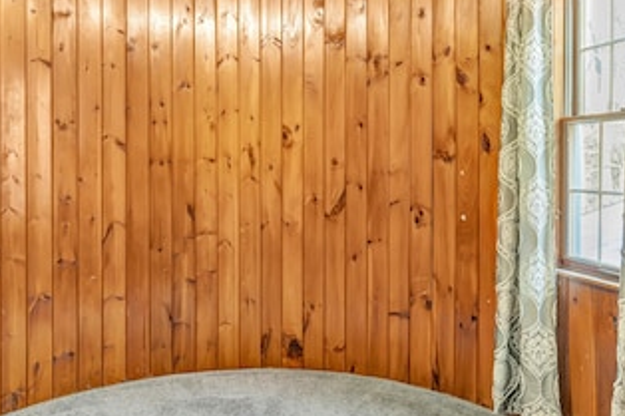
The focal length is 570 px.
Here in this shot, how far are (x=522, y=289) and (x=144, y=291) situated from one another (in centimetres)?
199

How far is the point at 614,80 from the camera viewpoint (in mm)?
2414

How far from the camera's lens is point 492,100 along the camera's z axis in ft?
9.30

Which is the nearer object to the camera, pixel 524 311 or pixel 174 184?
pixel 524 311

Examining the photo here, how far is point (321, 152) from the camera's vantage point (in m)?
3.34

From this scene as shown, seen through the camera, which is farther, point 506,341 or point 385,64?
point 385,64

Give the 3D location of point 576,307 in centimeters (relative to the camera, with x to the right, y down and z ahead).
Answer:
(110, 42, 246)

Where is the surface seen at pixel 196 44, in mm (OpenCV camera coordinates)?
(-690, -959, 3268)

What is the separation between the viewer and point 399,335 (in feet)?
10.6

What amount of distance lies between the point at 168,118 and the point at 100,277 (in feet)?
3.19

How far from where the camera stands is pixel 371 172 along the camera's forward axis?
10.7ft

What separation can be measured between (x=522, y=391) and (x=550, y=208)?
82 centimetres

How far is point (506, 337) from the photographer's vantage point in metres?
2.63

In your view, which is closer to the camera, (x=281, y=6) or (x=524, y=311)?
(x=524, y=311)

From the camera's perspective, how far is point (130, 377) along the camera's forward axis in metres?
3.15

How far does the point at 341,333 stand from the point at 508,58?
69.0 inches

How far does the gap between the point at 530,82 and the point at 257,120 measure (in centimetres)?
153

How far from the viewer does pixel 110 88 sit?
3.04 m

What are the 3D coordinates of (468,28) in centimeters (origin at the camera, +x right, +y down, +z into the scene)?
(79, -92, 292)

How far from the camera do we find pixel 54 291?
2879mm

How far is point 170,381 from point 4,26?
203cm
